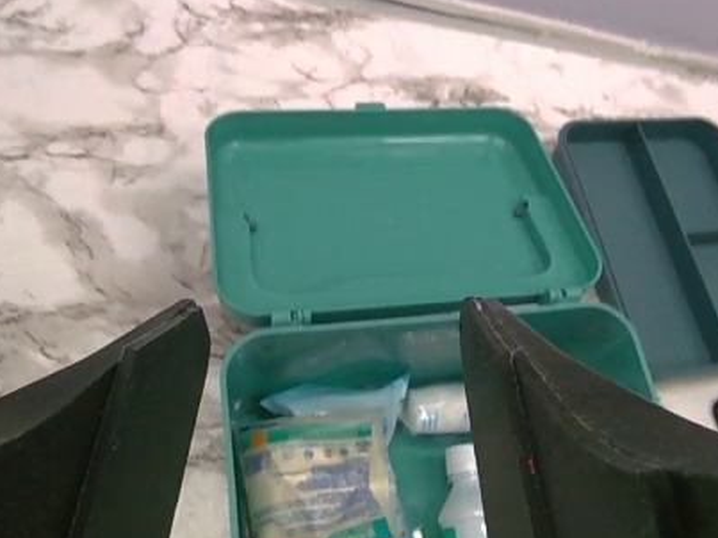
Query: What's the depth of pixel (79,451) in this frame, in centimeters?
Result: 8.4 cm.
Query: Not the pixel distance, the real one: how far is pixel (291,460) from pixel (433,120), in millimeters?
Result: 233 mm.
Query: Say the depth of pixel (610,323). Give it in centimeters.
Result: 37.3 cm.
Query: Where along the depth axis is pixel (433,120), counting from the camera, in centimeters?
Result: 46.0 cm.
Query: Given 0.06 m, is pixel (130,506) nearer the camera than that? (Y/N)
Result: N.
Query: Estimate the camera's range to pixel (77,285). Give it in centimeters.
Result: 45.7 cm.
